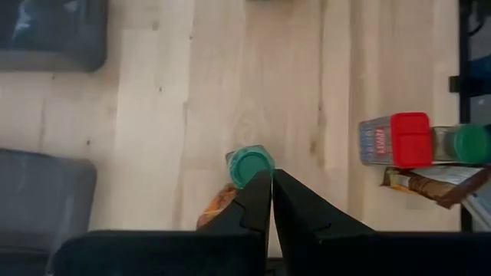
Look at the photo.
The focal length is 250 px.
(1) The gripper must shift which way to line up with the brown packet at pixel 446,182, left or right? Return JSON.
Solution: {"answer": "right"}
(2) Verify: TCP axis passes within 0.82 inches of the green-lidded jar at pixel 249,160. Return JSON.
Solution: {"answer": false}
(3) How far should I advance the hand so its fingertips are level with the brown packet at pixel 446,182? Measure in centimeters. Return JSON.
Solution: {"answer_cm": 14.4}
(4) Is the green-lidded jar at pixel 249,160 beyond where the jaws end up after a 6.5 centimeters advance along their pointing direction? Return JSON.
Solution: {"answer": true}
